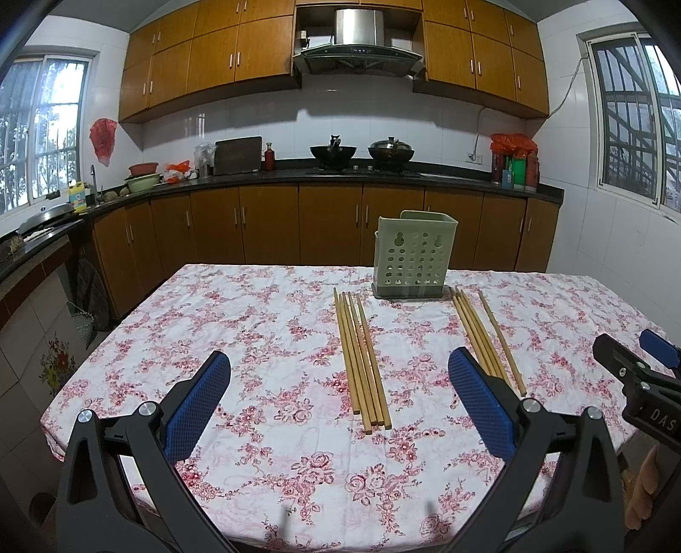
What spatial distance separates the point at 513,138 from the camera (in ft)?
5.372

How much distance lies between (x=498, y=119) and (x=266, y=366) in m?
2.552

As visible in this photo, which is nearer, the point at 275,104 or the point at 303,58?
the point at 303,58

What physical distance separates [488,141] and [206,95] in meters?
2.391

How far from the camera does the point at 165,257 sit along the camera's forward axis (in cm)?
169.7

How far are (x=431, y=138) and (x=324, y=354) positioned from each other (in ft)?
6.872

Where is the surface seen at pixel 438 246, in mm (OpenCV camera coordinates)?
(168, -50, 423)

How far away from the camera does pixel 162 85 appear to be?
1296 millimetres

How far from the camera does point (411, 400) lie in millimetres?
257

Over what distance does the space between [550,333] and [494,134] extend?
86.85 inches

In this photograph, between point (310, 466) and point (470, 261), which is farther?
point (470, 261)

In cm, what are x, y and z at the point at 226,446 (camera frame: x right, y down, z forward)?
(-10.7, 16.1, 19.4)

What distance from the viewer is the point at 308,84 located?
168.9 cm

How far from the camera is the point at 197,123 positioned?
179.6 cm

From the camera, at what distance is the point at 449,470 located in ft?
0.571

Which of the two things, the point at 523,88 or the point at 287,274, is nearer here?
the point at 287,274

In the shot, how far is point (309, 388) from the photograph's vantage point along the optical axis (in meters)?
0.275
